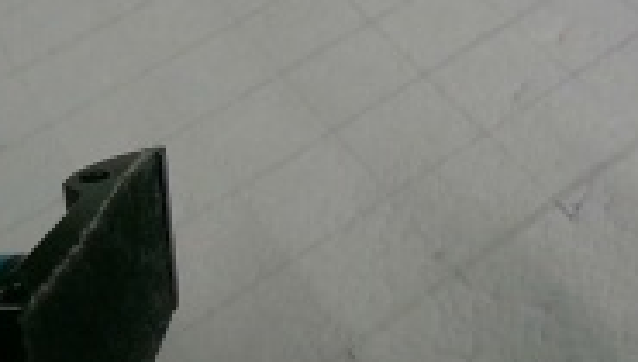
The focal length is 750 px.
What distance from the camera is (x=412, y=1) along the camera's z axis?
171mm

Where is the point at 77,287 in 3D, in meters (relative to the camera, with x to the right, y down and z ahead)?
(-0.024, 0.010, 0.075)

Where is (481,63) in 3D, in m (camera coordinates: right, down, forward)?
(0.035, -0.025, 0.159)

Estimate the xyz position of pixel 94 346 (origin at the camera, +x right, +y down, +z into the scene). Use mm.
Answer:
(-23, 17, 78)

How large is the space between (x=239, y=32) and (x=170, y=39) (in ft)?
0.05

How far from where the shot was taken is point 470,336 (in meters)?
0.13

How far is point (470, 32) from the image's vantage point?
0.539 ft

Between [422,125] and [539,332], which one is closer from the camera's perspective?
[539,332]

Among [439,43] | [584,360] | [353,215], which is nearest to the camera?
[584,360]

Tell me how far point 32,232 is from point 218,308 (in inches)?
1.66

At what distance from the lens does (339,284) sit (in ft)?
0.44

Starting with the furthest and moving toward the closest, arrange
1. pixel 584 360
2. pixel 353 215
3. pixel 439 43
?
1. pixel 439 43
2. pixel 353 215
3. pixel 584 360

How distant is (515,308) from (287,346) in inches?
1.57

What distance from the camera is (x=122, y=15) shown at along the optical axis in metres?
0.18

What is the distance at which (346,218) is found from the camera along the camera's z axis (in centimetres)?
14.2

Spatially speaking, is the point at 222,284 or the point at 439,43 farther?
the point at 439,43

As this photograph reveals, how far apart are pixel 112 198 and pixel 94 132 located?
3.19 inches

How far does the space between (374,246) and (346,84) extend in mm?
40

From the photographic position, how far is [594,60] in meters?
0.16

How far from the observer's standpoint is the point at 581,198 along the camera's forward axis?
13.9 cm

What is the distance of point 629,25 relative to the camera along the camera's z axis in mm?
160

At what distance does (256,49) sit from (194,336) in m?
0.07
